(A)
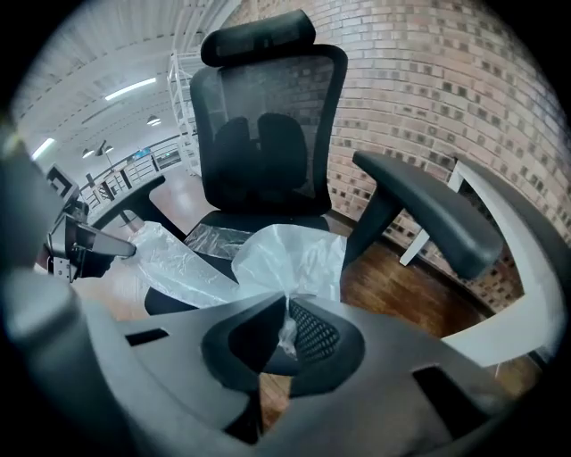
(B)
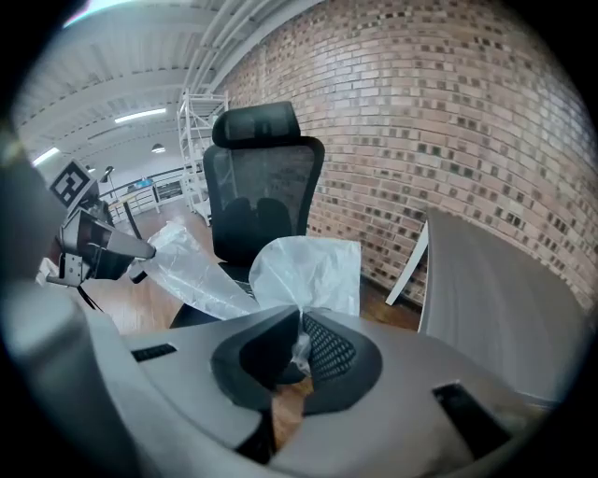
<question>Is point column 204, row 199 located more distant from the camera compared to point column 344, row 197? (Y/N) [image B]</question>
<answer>Y</answer>
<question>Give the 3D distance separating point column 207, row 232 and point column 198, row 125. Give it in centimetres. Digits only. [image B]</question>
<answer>169.7</answer>
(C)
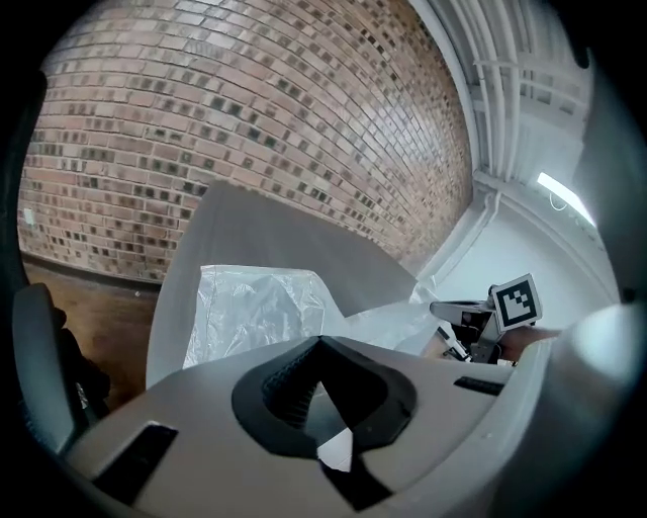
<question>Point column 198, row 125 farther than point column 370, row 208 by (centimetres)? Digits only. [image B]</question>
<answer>66.9</answer>
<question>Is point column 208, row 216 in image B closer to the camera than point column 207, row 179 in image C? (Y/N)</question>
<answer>N</answer>
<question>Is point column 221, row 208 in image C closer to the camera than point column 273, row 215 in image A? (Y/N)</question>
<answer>Y</answer>
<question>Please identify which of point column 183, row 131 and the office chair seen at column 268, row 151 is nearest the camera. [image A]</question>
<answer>office chair seen at column 268, row 151</answer>
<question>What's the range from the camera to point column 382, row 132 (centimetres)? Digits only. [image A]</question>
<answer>53.7</answer>
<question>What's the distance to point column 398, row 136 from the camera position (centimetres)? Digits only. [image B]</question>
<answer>55.7</answer>
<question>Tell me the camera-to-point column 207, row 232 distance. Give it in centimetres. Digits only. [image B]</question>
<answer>201.8</answer>
